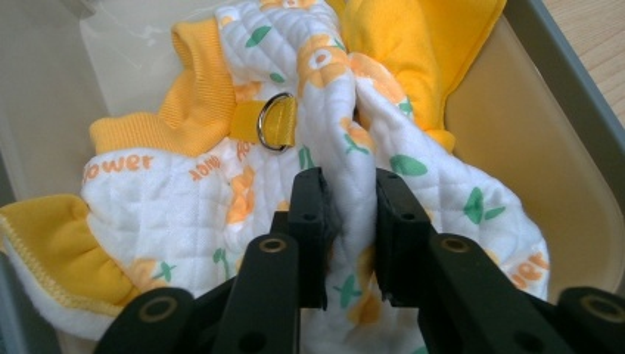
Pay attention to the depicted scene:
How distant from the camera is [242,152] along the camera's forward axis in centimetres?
15.2

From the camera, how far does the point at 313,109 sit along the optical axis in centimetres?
9.4

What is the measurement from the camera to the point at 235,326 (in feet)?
0.160

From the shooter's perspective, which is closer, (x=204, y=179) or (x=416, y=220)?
(x=416, y=220)

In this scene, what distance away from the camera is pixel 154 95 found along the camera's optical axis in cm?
19.1

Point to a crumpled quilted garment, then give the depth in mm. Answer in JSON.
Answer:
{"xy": [243, 199], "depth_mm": 140}

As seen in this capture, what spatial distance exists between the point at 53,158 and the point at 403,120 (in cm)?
13.2

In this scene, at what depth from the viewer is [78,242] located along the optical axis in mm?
102

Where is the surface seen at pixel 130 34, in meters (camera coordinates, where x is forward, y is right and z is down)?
(0.196, -0.113, -0.088)

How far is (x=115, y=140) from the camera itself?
13.1 centimetres

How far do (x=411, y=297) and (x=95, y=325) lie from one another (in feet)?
0.296

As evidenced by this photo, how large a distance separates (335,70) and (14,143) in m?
0.112

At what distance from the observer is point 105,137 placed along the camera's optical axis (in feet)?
0.432

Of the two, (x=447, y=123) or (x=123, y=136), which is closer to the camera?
(x=123, y=136)

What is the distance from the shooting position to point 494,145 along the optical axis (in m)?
0.151

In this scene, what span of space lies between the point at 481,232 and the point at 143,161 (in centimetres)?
12.2

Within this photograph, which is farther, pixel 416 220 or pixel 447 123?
pixel 447 123

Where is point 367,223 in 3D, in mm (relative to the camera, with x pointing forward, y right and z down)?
(77, 13, 11)
